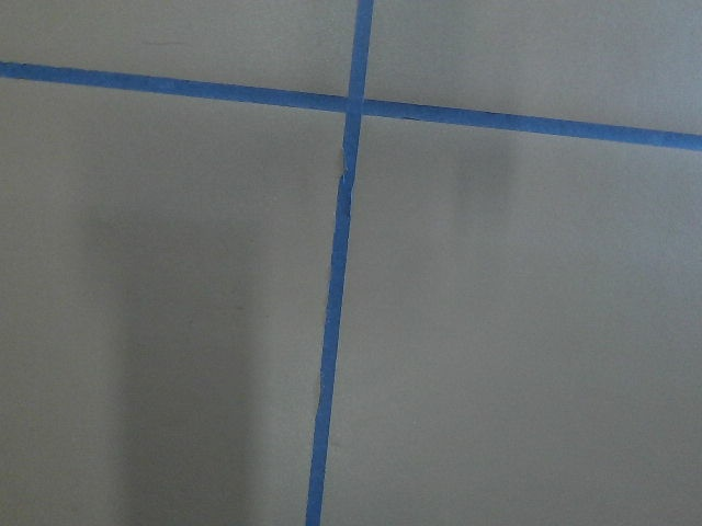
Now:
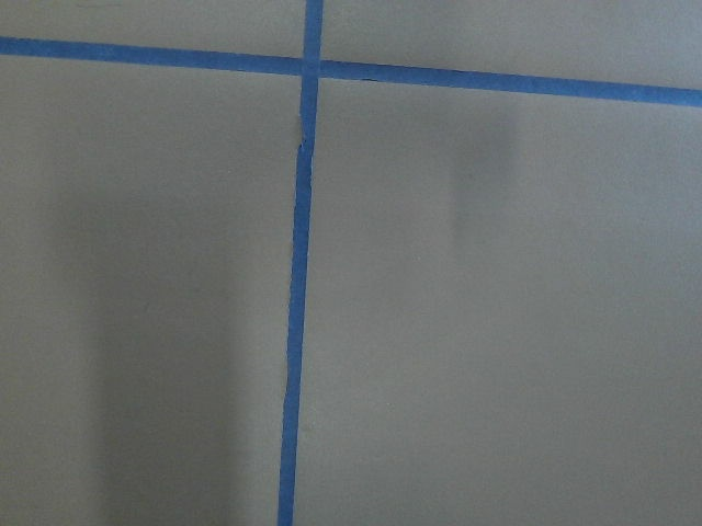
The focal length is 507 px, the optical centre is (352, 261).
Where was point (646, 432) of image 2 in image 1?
[660, 459]
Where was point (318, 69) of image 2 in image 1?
[362, 107]
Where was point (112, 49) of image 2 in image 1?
[173, 83]
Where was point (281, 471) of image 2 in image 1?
[310, 484]
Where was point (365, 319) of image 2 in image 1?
[396, 341]
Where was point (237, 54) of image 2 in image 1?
[287, 91]
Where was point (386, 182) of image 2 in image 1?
[420, 213]
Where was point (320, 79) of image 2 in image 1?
[363, 116]
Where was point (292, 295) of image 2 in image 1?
[328, 315]
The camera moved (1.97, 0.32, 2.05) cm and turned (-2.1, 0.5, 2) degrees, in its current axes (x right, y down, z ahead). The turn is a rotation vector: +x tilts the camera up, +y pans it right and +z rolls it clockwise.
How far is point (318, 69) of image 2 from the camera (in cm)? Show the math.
Match in image 1: (362, 107)
Lens distortion: small
Without the rotation = (362, 107) rotated by (2.1, -0.5, -2) degrees = (352, 86)
Shift in x = 352 - 318 = 34 px
Pixels from centre = 352 - 352 = 0 px
Depth = (focal length × move right - pixels from centre × move ahead) / shift = (507 × 1.97 - 0 × 2.05) / 34 = (998.79 - 0) / 34 = 998.79 / 34 = 29.4 cm
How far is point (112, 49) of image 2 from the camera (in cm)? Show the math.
Match in image 1: (173, 83)
Lens distortion: small
Without the rotation = (173, 83) rotated by (2.1, -0.5, -2) degrees = (159, 68)
Shift in x = 159 - 112 = 47 px
Pixels from centre = 159 - 352 = -193 px
Depth = (focal length × move right - pixels from centre × move ahead) / shift = (507 × 1.97 - (-193) × 2.05) / 47 = (998.79 - (-395.65)) / 47 = 1394.44 / 47 = 29.7 cm
